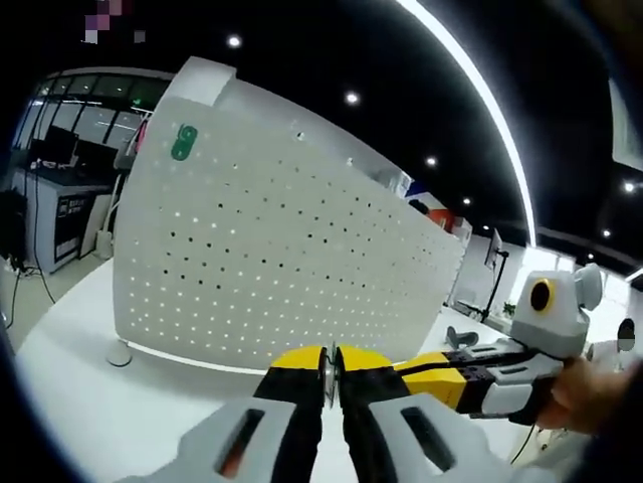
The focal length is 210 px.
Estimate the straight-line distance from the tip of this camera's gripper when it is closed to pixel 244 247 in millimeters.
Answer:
179

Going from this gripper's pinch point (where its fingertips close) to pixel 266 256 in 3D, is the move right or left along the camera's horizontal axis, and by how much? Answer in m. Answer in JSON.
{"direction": "left", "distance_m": 0.078}

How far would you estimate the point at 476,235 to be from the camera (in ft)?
15.653

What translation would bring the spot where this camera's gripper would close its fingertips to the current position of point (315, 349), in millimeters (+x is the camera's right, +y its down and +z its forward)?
(-3, 2, -24)

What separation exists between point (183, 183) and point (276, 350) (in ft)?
0.941

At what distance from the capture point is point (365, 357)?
0.086 m

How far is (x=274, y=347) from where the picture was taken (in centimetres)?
31.4

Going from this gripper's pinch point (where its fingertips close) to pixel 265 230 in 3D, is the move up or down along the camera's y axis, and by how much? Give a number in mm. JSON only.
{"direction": "up", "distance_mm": 71}

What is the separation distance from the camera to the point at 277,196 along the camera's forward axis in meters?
0.266

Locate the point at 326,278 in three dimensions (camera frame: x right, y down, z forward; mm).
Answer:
(-2, 49, 326)

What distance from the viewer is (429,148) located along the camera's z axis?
2.909 m

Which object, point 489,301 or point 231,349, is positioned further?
point 489,301

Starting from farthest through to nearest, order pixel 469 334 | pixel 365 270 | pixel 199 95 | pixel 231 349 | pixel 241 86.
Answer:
1. pixel 241 86
2. pixel 199 95
3. pixel 469 334
4. pixel 365 270
5. pixel 231 349

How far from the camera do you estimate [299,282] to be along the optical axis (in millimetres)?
308

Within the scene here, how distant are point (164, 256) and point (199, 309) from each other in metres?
0.088

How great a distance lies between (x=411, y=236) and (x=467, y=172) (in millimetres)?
3736

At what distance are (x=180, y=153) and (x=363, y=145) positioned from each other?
11.001 feet

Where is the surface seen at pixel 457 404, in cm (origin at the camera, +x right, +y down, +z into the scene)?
(7.3, 8.8, 7.7)

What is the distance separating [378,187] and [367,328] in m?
0.267

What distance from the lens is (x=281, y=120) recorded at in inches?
96.04

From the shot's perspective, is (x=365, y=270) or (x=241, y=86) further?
(x=241, y=86)

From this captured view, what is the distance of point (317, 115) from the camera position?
8.694 ft

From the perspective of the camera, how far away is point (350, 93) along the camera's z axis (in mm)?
2335

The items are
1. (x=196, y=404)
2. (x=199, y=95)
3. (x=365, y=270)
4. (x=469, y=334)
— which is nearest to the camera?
(x=196, y=404)

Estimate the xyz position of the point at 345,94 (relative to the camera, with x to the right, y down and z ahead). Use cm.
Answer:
(24.7, -209.1, 236.9)

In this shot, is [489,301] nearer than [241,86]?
Yes

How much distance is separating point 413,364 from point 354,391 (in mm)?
76
